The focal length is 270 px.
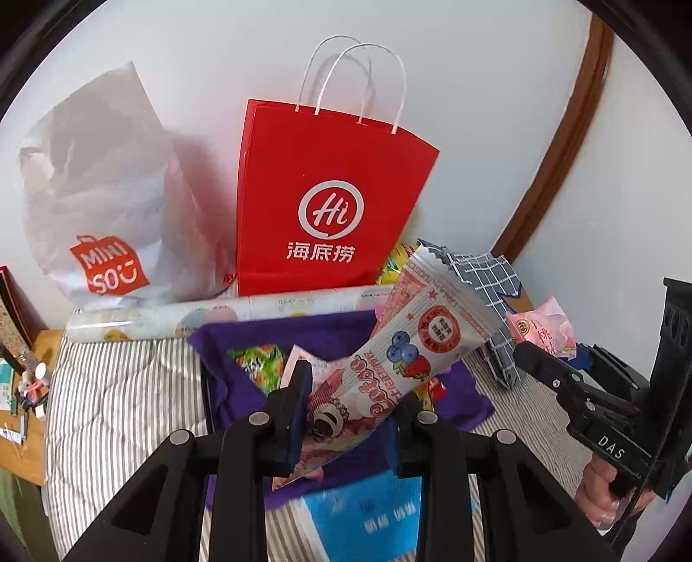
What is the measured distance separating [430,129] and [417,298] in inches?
16.80

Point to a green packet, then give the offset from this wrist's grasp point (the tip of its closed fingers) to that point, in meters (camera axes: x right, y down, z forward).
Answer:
(260,363), offset (-0.086, 0.032, 0.138)

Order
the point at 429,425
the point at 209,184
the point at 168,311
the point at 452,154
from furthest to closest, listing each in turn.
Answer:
the point at 452,154
the point at 209,184
the point at 168,311
the point at 429,425

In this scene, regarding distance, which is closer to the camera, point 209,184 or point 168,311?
point 168,311

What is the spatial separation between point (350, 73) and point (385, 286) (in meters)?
0.332

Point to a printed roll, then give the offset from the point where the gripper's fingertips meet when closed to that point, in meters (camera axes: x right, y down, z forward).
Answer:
(216, 314), offset (-0.148, -0.018, 0.164)

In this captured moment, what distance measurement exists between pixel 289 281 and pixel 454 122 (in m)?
0.398

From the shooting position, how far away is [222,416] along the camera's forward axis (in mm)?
236

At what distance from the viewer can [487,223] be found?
0.591 meters

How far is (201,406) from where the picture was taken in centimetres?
24.9

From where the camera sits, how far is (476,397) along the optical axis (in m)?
0.312

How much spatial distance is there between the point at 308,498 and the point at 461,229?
2.019 ft

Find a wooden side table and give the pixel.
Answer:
[32, 461]

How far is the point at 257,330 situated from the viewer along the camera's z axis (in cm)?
31.3

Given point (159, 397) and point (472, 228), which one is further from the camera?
point (472, 228)

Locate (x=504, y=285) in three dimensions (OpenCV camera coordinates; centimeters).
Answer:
(38.4, -3.5, 54.3)

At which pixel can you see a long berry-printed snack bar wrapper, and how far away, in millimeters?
[411,346], 79 millimeters

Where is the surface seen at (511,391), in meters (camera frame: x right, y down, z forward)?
(0.301, 0.162, 0.380)

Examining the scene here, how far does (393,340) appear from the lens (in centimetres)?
8.3

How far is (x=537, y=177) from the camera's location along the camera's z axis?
0.496 meters

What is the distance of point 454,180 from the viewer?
18.29 inches
